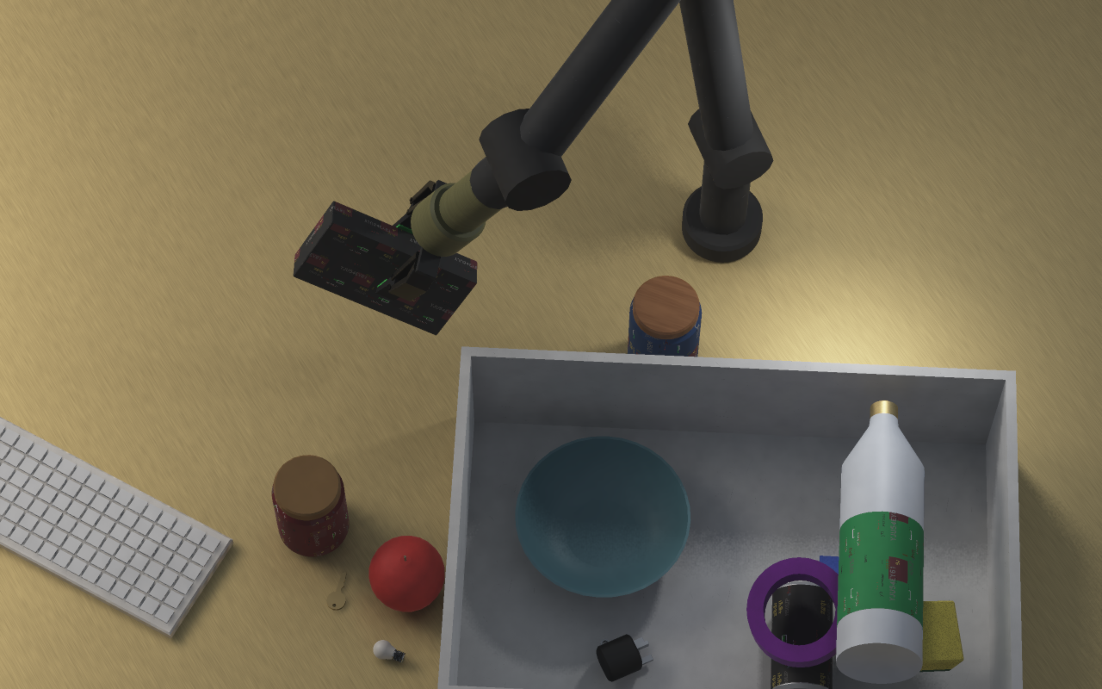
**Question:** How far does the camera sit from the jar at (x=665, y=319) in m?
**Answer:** The depth is 3.33 metres.

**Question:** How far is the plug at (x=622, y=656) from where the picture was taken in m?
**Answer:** Its depth is about 3.27 metres.

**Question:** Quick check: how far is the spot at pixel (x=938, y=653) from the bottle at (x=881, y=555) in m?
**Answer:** Best guess: 0.14 metres.

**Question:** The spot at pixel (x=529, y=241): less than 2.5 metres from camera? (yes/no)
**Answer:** no

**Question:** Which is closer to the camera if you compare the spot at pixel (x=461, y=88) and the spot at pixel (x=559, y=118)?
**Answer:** The spot at pixel (x=559, y=118), by the look of it.

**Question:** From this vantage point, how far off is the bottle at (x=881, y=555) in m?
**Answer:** About 3.13 metres.

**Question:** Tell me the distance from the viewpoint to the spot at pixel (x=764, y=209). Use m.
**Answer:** Somewhere near 3.57 metres.

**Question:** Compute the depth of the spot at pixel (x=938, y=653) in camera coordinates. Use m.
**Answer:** Around 3.20 metres.

